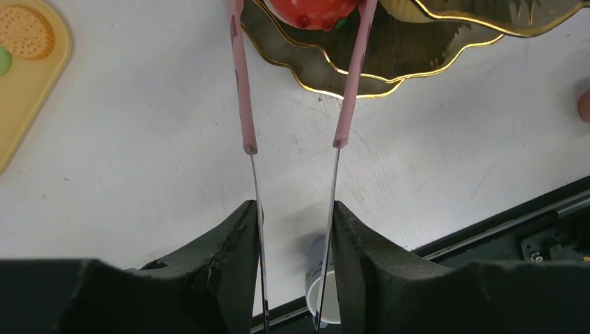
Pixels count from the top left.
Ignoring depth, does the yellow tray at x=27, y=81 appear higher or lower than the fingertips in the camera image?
Higher.
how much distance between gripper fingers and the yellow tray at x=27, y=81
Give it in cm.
34 cm.
